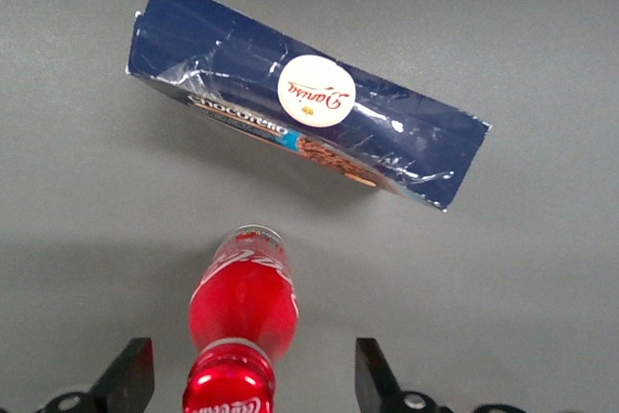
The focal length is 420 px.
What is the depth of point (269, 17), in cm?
28.8
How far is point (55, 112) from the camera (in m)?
0.29
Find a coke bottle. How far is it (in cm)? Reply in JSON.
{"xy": [242, 316], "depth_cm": 16.3}
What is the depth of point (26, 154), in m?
0.29
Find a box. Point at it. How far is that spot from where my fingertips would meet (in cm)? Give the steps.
Where the fingertips would meet: at (249, 351), depth ≈ 15.5 cm
Box: at (220, 62), depth ≈ 17.2 cm
Forward = object depth - fingertip depth = 17.2 - 15.5 = 1.7 cm
Right of the fingertips ≈ -1.3 cm
Down from the fingertips ≈ -11.3 cm
Distance = √(forward² + right² + down²) = √(1.7² + (-1.3)² + (-11.3)²) = 11.5 cm
